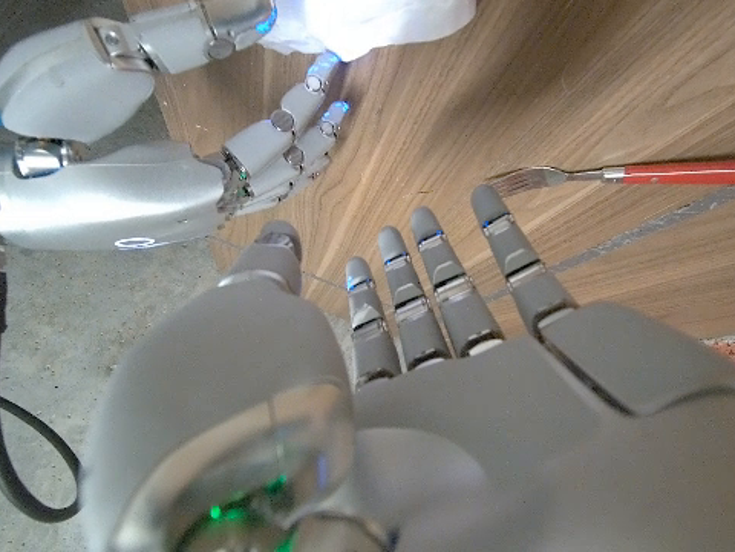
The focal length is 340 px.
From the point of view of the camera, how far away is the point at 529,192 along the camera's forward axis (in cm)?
30.9

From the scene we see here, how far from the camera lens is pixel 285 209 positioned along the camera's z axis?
0.47 meters

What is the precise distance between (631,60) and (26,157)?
0.32m

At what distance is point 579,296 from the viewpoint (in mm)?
447

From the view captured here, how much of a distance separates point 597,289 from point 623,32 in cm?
31.1

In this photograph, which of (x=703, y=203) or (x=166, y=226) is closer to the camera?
(x=166, y=226)

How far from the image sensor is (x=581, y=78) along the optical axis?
0.21 m

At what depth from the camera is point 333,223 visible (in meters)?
0.47

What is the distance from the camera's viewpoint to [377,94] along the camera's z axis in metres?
0.27

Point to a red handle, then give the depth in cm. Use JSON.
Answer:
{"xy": [642, 170], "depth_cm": 24.5}

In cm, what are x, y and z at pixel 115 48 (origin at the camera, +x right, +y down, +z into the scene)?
(-11.0, -9.2, 16.0)

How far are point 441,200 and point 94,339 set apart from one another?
2.615 ft

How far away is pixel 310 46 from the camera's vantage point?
23.1 centimetres

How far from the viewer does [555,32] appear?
0.638ft

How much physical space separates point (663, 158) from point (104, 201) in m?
0.35

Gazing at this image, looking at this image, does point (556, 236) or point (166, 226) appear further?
point (556, 236)

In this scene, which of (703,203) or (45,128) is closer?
(45,128)

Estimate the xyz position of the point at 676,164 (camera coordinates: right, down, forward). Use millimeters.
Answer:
(224, -74, 235)
